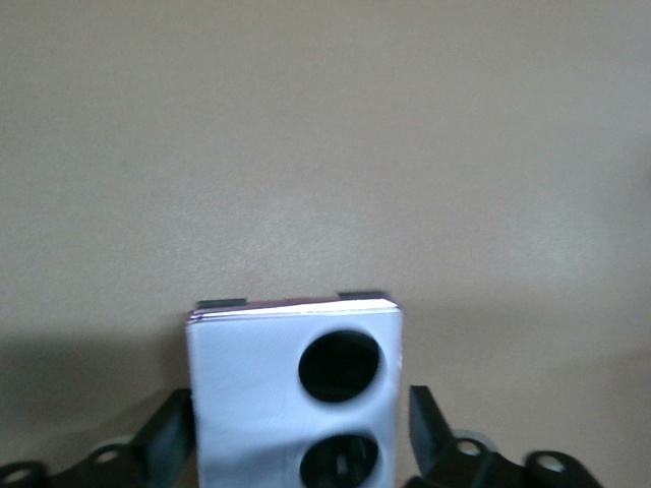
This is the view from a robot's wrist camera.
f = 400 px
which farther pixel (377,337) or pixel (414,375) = pixel (414,375)
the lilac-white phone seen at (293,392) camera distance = 5 inches
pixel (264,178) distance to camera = 7 inches
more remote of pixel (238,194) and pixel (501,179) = pixel (501,179)
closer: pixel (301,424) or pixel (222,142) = pixel (301,424)
